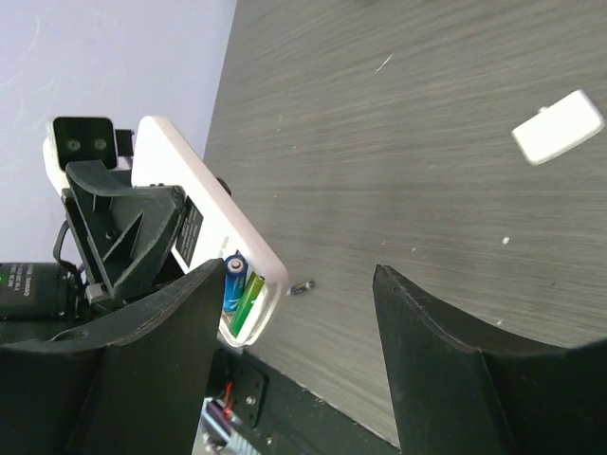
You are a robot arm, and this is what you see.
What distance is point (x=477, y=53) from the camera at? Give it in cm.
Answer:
about 32.5 cm
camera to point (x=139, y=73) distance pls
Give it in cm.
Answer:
about 69.2 cm
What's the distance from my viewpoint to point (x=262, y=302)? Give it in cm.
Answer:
about 15.6 cm
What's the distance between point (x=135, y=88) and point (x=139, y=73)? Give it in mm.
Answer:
about 31 mm
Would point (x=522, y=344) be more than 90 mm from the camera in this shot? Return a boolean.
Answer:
false
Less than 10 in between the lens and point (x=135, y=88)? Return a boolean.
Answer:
false
